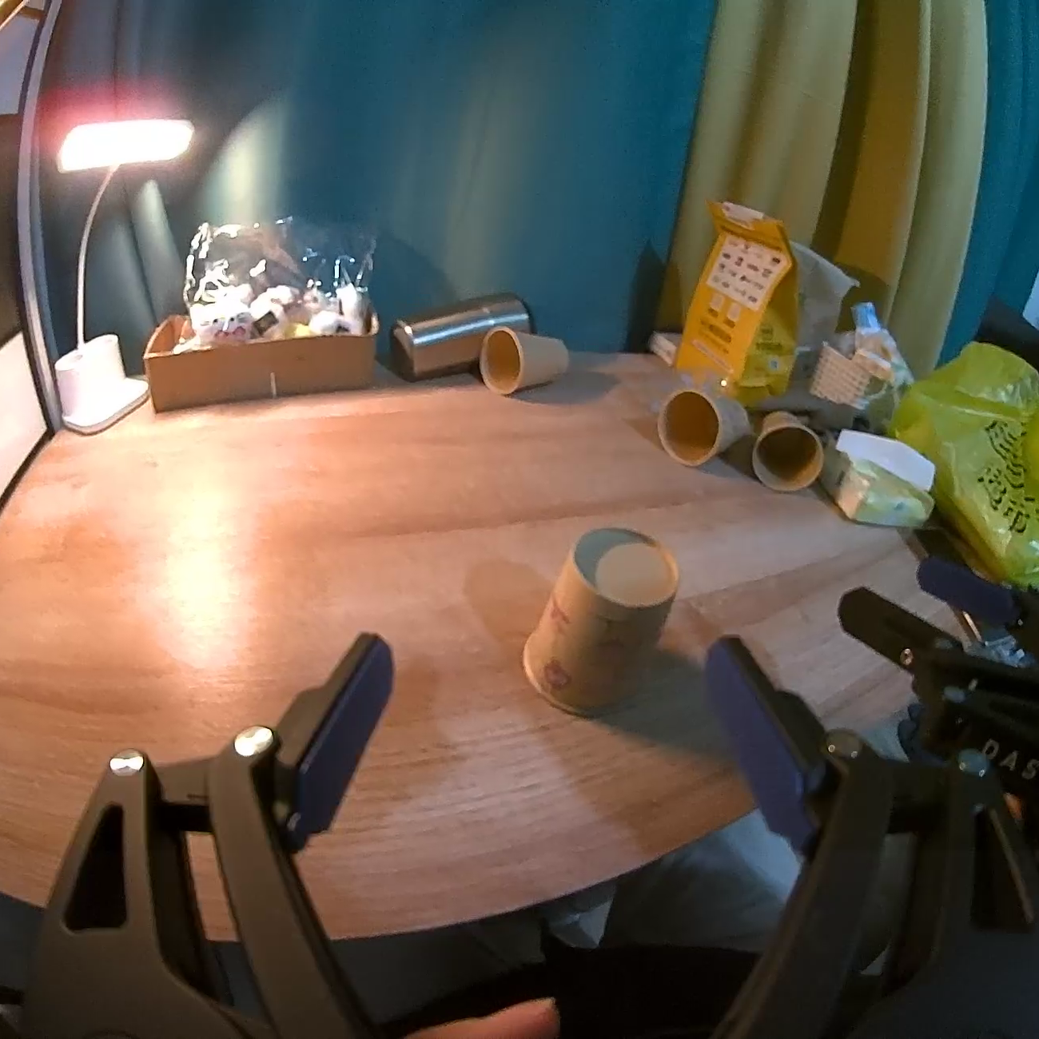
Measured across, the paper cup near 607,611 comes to 6 centimeters.
